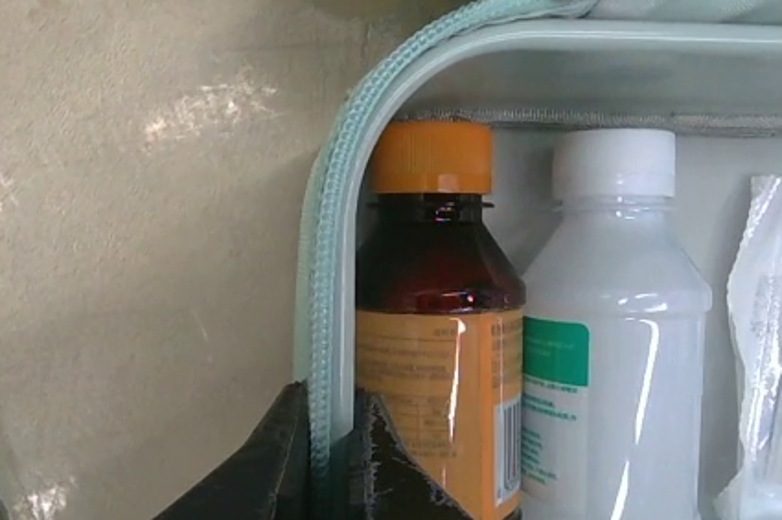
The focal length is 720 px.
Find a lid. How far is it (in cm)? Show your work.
Position in the image: (595, 162)
Edge pixels: (555, 165), (675, 161)
Span in the image = sqrt((675 - 555)^2 + (165 - 161)^2) = 120 px
Real span ≈ 2.8 cm
Depth = focal length * real span / span in the image = 720 * 2.8 / 120 = 16.8 cm
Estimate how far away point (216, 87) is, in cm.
18.5
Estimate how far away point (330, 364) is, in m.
0.117
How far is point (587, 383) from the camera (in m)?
0.163
